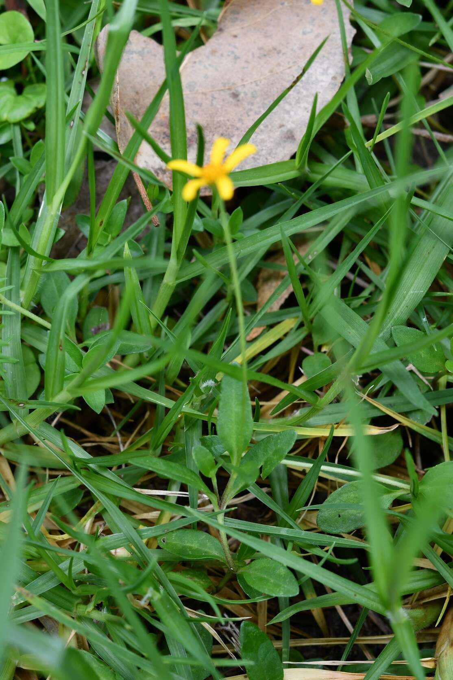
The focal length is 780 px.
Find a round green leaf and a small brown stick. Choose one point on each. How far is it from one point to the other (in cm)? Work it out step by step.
Round green leaf: pixel (347, 514), depth ≈ 18.3 cm
Small brown stick: pixel (144, 197), depth ≈ 20.0 cm
Difference in the image plane ≈ 9.2 cm
Depth difference = 20.0 - 18.3 = 1.7 cm
Straight-line distance = √(difference in the image plane² + depth difference²) = √(9.2² + 1.7²) = 9.4 cm
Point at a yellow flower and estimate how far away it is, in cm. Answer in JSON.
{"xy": [213, 169], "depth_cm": 14.4}
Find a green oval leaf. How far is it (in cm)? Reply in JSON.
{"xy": [234, 417], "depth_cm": 16.7}
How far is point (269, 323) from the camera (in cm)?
21.6
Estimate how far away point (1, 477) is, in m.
0.193
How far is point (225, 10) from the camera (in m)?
0.235
